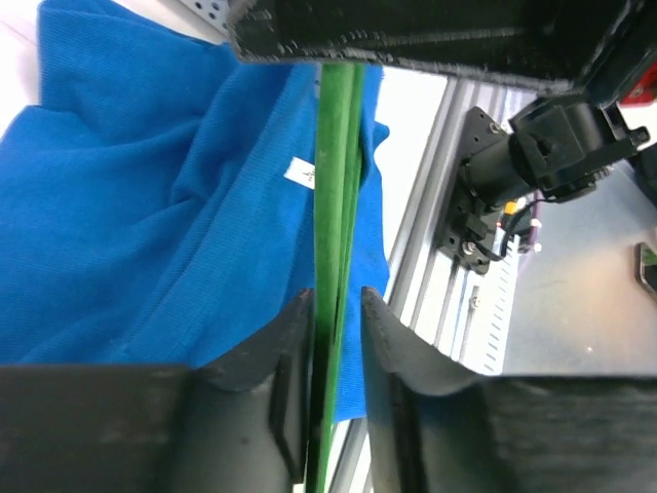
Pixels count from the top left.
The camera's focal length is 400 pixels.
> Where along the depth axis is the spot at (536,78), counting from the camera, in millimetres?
Looks like 90 mm.
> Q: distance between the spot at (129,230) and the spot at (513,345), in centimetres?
approx 36.5 cm
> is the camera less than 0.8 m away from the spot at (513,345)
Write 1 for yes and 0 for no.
1
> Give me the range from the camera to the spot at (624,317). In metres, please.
Roughly 0.538 m.
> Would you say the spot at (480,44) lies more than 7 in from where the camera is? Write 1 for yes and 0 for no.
0
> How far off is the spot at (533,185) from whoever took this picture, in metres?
Close to 0.368 m.
